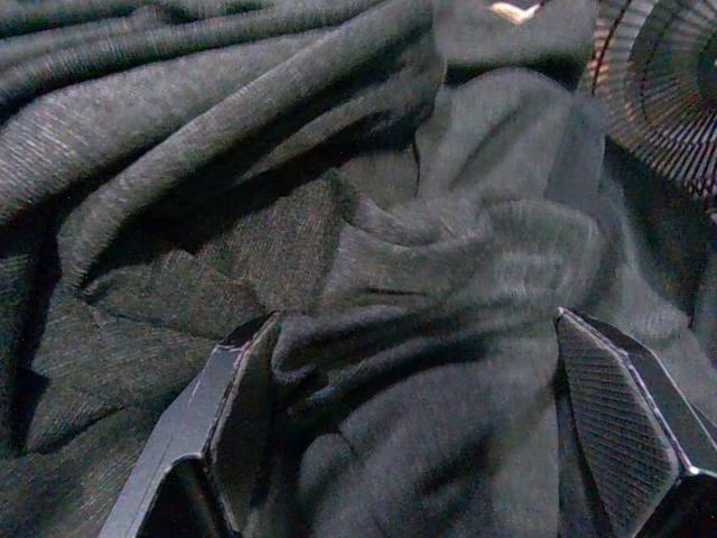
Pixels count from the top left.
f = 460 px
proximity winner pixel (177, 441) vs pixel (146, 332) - Pixel (177, 441).
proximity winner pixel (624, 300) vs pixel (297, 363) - Pixel (297, 363).
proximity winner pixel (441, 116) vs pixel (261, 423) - Pixel (261, 423).
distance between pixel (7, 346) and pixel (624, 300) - 14 cm.
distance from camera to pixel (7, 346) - 8 cm.
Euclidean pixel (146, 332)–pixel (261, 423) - 3 cm.
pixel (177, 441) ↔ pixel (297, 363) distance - 3 cm.
